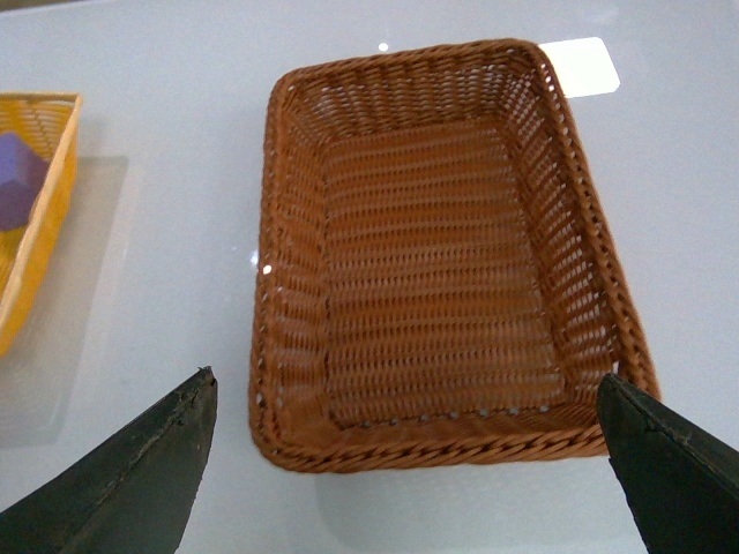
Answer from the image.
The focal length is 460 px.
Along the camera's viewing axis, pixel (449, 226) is 0.398 m out.
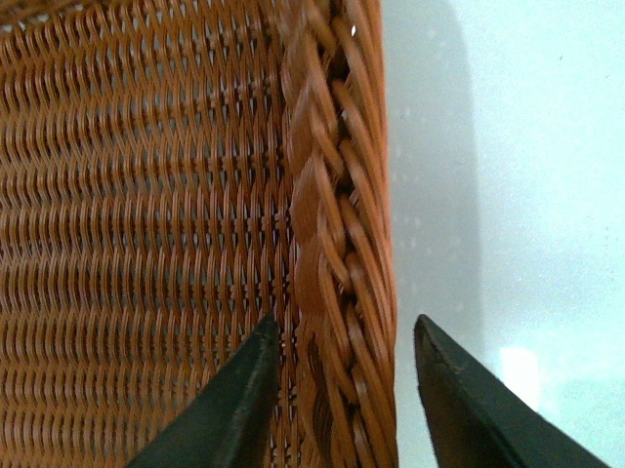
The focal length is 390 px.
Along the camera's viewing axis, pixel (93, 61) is 0.159 m out.
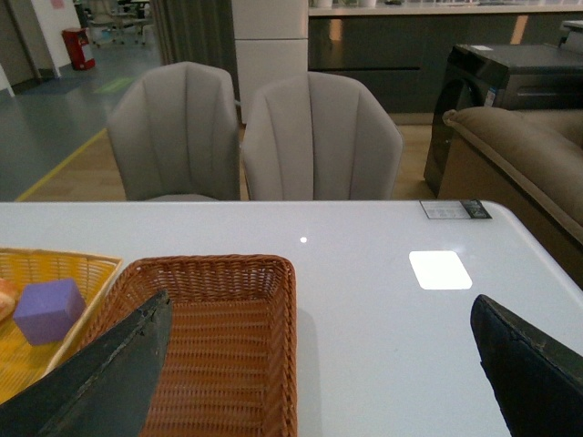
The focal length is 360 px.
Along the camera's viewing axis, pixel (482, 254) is 0.678 m out.
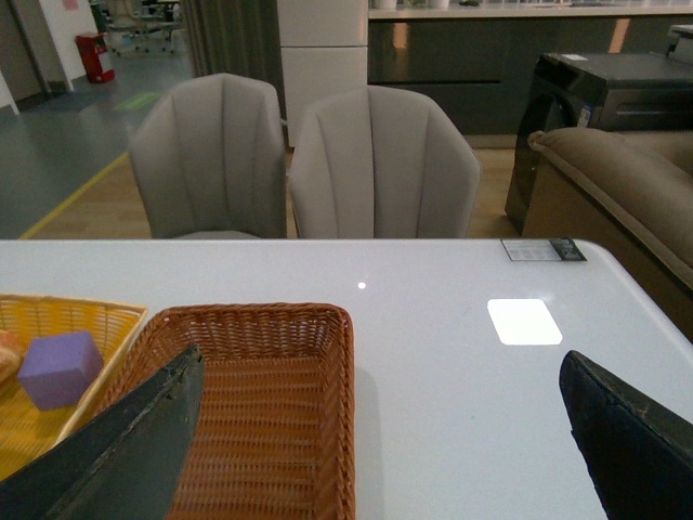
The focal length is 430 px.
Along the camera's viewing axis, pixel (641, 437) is 0.075 m out.
